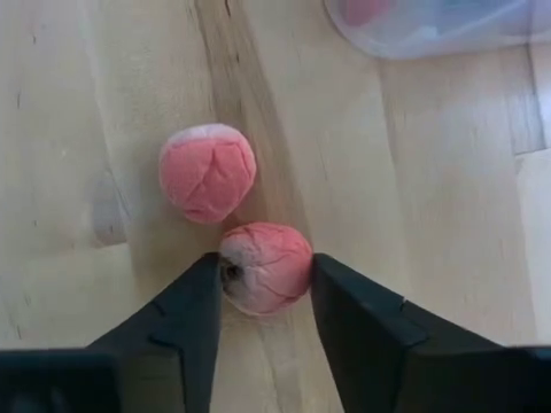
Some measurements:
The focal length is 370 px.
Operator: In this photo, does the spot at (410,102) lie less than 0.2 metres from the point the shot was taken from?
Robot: Yep
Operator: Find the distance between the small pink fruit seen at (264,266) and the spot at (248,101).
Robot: Estimated: 0.051 metres.
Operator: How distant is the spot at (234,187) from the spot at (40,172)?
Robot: Roughly 0.058 metres in a straight line.
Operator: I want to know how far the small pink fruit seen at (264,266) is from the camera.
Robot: About 0.103 metres.
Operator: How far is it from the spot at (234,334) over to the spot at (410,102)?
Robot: Just about 0.095 metres.
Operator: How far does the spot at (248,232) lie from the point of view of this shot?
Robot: Approximately 0.105 metres.
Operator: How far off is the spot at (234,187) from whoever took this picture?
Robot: I'd say 0.102 metres.
